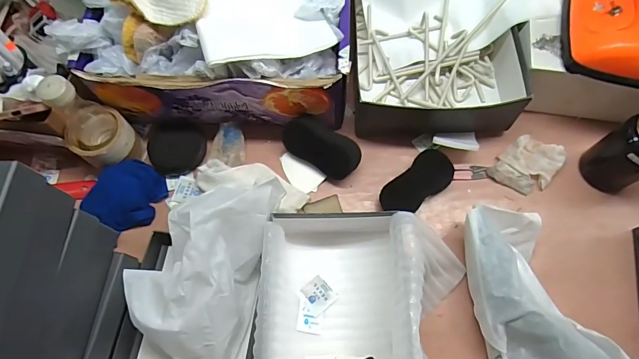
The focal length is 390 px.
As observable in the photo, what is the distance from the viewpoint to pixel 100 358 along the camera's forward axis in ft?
1.594

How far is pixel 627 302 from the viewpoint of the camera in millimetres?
557

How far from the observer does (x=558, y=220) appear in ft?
1.973

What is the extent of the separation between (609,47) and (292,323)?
57.6cm

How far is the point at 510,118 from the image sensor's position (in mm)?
609

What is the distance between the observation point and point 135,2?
0.519 metres

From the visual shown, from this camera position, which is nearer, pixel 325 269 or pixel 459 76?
pixel 325 269

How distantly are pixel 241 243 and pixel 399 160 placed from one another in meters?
0.294

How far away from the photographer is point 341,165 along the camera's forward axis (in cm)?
60.5

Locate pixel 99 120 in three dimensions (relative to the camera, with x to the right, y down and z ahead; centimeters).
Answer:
(-33.5, -9.0, 58.8)

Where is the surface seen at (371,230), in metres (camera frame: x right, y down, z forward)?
(0.075, 0.074, 0.559)

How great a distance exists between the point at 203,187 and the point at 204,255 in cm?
17.7

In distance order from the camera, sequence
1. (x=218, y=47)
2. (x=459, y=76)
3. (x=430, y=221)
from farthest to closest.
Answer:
(x=459, y=76) > (x=430, y=221) > (x=218, y=47)

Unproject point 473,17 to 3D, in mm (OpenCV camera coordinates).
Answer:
(268, -282, 671)

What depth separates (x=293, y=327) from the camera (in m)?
0.525

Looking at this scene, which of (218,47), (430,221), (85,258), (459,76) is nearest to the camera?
(85,258)

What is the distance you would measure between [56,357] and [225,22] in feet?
1.506

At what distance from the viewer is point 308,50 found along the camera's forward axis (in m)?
0.545

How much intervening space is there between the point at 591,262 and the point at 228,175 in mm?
570

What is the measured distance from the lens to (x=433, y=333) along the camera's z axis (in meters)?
0.541

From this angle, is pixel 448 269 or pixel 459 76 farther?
pixel 459 76

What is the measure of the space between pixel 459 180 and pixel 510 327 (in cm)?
23.1
